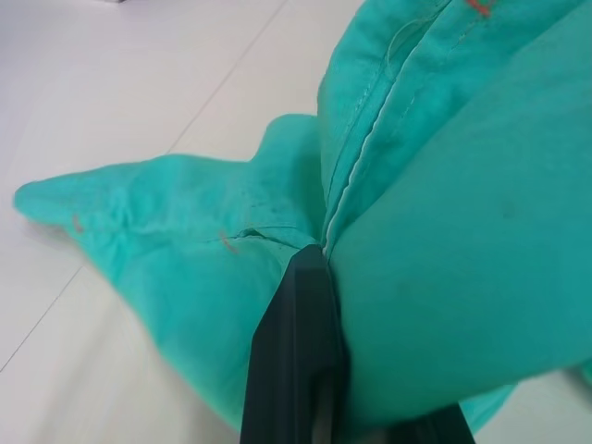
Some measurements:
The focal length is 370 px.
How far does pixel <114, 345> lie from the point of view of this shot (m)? 0.162 metres
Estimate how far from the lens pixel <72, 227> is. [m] 0.177 metres
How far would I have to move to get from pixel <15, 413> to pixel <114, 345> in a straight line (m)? 0.043 metres
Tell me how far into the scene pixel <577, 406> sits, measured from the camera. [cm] 13.5 centimetres
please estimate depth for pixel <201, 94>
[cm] 28.2 centimetres
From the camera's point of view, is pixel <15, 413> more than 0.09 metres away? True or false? true
